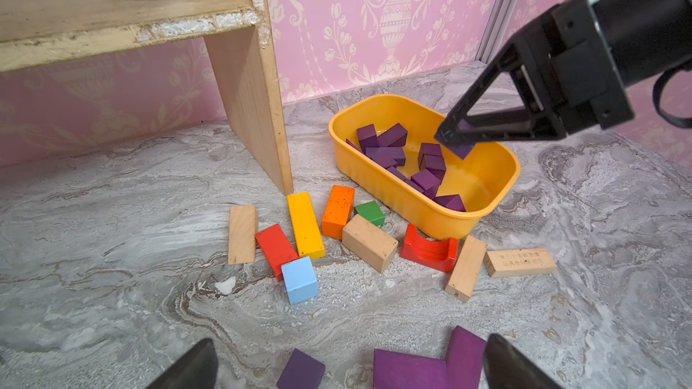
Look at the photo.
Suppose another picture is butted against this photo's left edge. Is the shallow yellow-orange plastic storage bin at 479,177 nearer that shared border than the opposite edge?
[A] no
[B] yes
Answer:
[A]
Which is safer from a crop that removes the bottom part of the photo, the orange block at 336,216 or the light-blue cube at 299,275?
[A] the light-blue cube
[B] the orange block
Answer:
[B]
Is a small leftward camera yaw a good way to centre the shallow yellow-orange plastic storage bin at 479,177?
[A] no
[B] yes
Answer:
[A]
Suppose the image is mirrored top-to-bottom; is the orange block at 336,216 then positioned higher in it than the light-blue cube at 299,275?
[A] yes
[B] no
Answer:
[B]
